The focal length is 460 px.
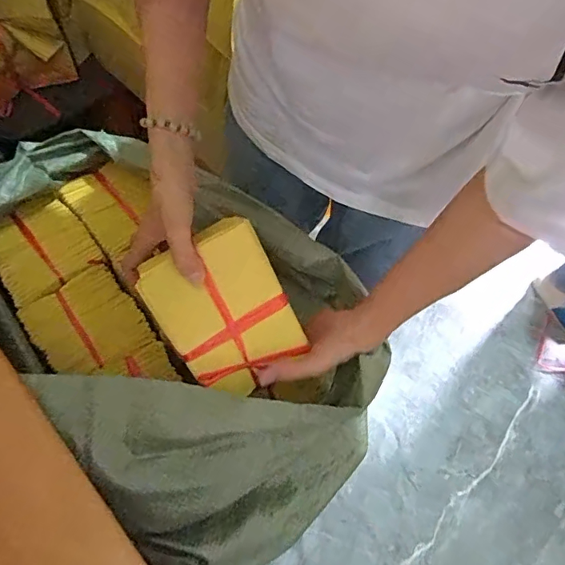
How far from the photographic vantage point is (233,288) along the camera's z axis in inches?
19.27

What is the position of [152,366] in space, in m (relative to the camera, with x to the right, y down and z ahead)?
(-0.156, 0.100, 0.550)

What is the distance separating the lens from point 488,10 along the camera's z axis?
0.766 ft

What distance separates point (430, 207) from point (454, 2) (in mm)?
357

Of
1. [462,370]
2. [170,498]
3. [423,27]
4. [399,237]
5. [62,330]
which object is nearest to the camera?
[423,27]

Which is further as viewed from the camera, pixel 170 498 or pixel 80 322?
pixel 80 322

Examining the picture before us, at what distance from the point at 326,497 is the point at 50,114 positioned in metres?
0.974

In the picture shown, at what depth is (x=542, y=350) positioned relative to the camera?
129.6 cm

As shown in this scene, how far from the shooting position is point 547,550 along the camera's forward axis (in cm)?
106.7

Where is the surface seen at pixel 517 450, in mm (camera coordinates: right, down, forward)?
(601, 429, 1172)

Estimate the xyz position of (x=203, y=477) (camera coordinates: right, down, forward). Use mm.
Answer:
(-73, 181, 424)

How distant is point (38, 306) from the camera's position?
554 millimetres

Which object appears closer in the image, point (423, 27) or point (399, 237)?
point (423, 27)

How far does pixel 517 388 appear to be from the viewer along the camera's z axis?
48.80 inches

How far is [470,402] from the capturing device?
3.993ft

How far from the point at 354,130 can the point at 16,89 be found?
2.640 feet

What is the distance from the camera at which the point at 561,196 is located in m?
0.296

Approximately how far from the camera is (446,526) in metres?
1.068

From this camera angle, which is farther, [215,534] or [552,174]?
[215,534]

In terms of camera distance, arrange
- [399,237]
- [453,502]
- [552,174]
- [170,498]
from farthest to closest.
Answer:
[453,502] > [399,237] > [170,498] > [552,174]

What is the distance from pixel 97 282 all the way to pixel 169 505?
296 millimetres

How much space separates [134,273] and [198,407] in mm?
156

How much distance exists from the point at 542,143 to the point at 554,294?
1.231m
